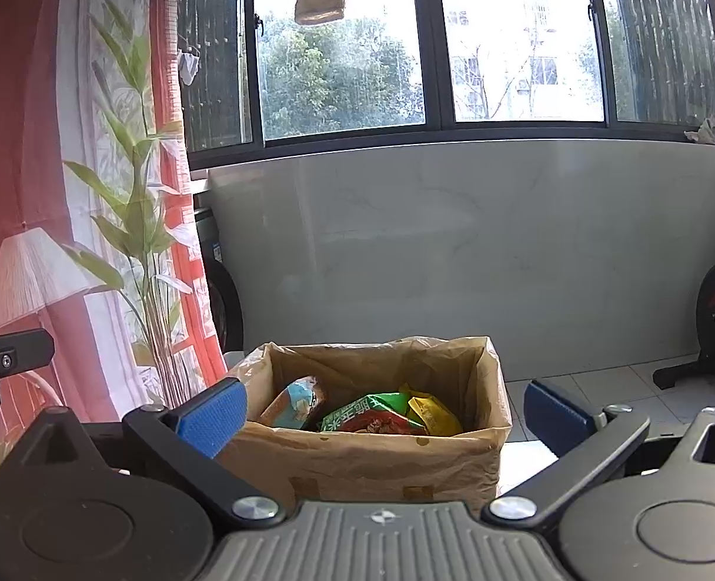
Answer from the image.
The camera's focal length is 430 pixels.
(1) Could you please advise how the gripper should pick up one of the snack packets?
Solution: Pinch gently to avoid crushing it.
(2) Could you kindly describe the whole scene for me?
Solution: An open brown cardboard box holding a few colourful packets sits in front of a gripper with black arms and blue pads. Behind it is a pale, glossy wall below dark-framed windows, with trees and a building outside. A patterned curtain hangs on the left, and part of a tiled floor shows on the right.
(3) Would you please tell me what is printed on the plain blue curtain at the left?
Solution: The curtain at the left isn't plain blue; it is red, pink and white with a printed green leafy plant.
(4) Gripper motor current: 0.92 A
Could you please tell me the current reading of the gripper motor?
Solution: 0.92 A
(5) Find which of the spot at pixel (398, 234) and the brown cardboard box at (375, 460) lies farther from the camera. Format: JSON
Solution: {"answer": "spot at pixel (398, 234)"}
